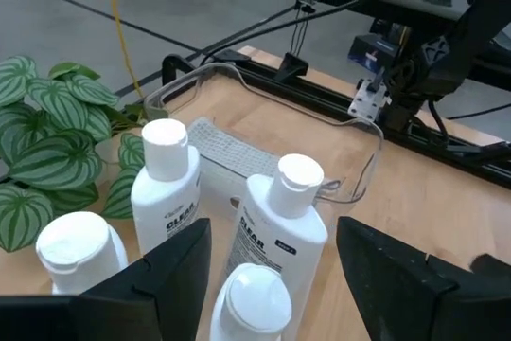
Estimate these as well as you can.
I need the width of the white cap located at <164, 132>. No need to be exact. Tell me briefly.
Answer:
The white cap located at <164, 132> is approximately 1 in in width.
